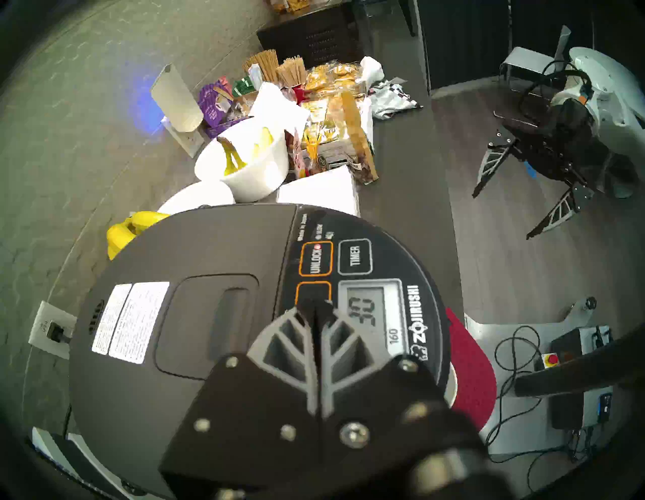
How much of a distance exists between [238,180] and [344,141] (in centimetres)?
27.8

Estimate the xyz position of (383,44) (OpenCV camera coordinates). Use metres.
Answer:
(0.319, -1.038, 1.108)

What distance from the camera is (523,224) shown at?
1.28 metres

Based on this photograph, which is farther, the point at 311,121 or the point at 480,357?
the point at 311,121

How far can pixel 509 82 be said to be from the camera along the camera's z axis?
190.7 centimetres

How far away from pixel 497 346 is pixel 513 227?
0.72 m

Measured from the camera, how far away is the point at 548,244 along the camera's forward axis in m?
1.18

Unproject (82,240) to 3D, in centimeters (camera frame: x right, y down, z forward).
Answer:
(-41.4, -1.4, 35.8)

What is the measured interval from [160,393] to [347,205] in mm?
409

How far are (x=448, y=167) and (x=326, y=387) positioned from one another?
6.241 feet

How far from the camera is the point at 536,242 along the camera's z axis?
3.962ft

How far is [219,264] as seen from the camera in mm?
148

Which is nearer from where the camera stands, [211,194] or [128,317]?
[128,317]

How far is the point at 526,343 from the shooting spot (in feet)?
3.06

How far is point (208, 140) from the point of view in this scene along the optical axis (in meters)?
0.64

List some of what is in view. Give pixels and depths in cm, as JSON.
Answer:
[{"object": "button", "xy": [314, 291], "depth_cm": 12.4}]

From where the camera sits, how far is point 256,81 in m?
0.69

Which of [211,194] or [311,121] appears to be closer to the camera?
[211,194]
